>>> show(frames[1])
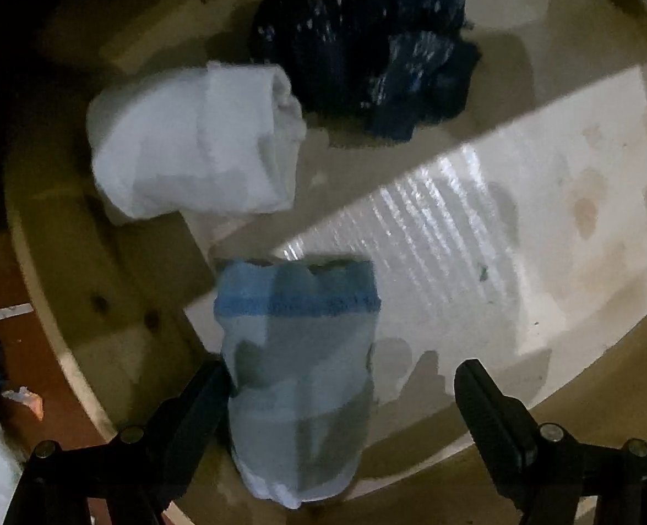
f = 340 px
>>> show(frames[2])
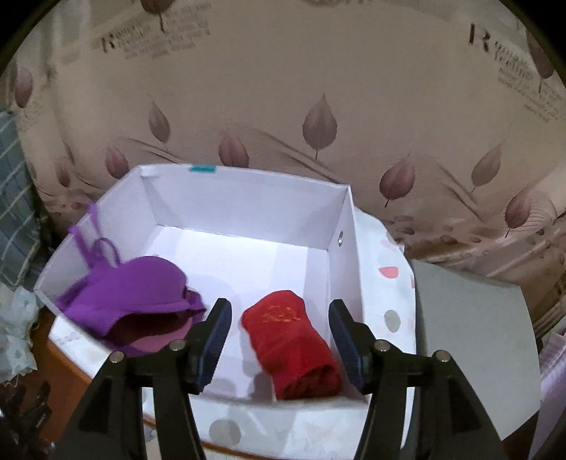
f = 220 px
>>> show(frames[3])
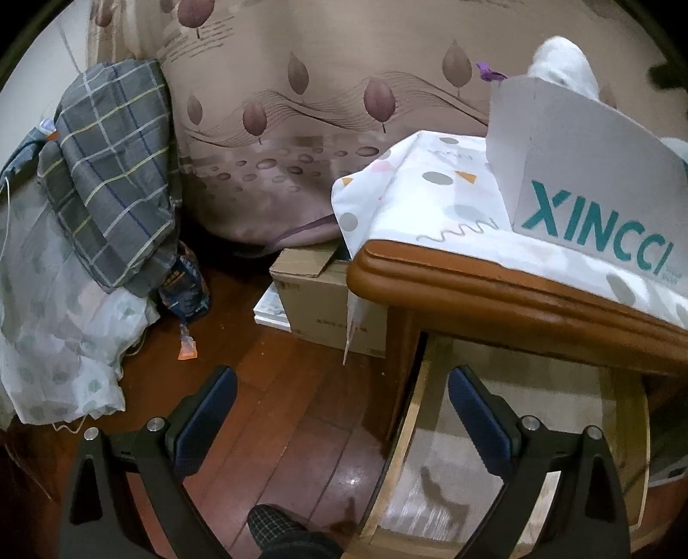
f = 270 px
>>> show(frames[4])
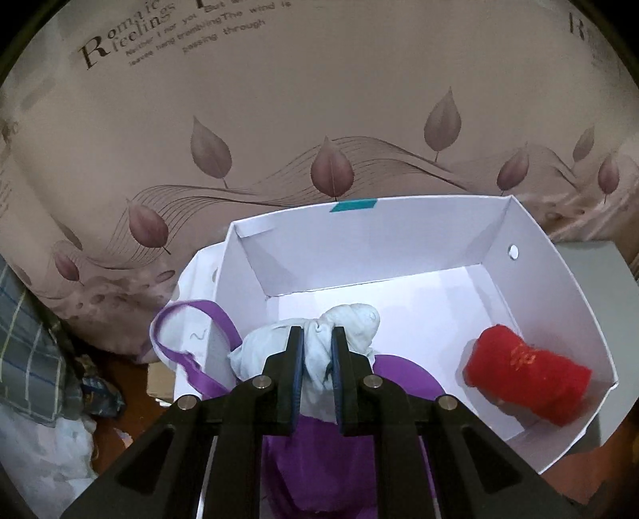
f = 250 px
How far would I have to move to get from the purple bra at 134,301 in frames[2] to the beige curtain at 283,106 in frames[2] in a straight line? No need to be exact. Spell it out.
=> thirty-one centimetres
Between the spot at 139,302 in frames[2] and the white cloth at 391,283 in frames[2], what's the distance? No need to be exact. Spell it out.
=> thirty-one centimetres
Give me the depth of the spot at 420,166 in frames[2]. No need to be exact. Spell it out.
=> twenty-eight centimetres
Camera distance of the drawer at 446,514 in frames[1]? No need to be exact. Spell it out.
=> eleven centimetres
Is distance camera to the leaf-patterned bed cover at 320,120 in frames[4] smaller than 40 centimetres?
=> yep
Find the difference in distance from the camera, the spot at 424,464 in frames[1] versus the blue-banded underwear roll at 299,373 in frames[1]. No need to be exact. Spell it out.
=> three centimetres
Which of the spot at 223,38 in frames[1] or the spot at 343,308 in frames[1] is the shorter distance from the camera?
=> the spot at 343,308 in frames[1]
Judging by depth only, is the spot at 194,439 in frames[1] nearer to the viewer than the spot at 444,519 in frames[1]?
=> yep
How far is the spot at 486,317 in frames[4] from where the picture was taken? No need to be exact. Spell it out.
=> twenty-four centimetres
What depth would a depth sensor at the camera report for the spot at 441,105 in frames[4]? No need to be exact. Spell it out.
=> twenty-two centimetres
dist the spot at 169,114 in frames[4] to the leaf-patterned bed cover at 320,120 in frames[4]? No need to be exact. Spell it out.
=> eighteen centimetres
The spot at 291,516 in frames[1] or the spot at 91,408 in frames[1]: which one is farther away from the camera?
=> the spot at 291,516 in frames[1]
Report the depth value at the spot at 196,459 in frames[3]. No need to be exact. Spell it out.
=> six centimetres
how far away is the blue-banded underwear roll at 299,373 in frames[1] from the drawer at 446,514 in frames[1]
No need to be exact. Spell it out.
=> nine centimetres
